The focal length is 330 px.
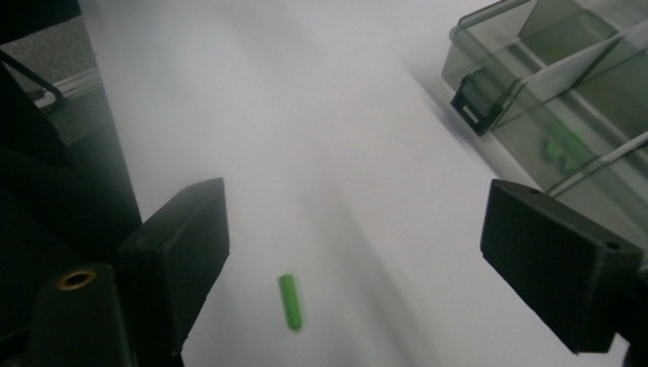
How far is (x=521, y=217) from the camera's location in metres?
0.08

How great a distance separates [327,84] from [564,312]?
0.18 m

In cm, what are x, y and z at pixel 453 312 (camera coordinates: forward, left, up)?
(15.6, -6.1, -6.1)

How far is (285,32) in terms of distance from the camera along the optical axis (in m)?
0.24

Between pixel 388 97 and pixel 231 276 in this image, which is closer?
pixel 231 276

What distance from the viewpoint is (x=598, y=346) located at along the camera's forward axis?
0.218 feet

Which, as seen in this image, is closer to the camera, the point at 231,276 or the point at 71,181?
the point at 231,276

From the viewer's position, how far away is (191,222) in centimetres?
7.3

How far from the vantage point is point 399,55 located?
0.22 metres

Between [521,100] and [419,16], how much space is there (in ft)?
0.38

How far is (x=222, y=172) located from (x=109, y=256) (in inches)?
4.04

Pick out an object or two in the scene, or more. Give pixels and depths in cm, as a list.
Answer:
- small green peg (291, 302): 15.8 cm
- box (550, 84): 17.7 cm

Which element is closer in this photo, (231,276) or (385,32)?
(231,276)

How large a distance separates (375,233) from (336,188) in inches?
1.27

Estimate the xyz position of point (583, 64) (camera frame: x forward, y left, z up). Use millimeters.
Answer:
(175, -138, 63)

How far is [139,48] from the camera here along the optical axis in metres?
0.24

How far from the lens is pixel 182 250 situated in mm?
69

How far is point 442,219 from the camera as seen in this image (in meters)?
0.17
